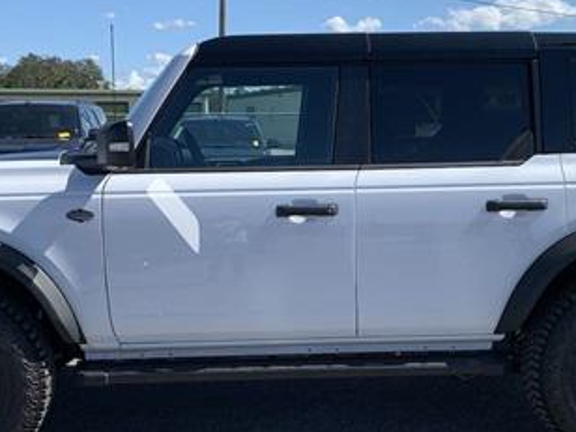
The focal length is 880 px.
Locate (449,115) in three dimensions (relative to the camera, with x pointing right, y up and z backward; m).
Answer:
(0.73, 0.46, -4.01)

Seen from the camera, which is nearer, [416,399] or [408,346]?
[408,346]

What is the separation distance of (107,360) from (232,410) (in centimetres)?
101

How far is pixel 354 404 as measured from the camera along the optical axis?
4814 millimetres

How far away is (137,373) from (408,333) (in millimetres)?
1225

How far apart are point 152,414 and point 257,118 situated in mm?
1754

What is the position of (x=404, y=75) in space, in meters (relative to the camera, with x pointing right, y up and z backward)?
(0.53, 0.63, -4.01)

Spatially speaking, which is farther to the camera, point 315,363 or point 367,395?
point 367,395

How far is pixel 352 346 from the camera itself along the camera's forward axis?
4002 mm

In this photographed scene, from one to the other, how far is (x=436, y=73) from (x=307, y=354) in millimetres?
1404

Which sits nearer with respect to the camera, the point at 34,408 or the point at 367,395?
the point at 34,408

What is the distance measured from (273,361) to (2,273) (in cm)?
126

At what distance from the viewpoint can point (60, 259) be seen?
382 centimetres

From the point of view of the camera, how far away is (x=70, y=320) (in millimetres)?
3817

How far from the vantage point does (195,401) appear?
4906mm

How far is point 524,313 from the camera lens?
389cm

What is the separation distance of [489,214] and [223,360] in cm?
135

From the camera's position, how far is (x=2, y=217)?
379cm

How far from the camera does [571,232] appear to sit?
388cm

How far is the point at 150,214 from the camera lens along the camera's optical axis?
380cm

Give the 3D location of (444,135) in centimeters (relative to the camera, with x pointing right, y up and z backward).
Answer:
(71, 36, -399)
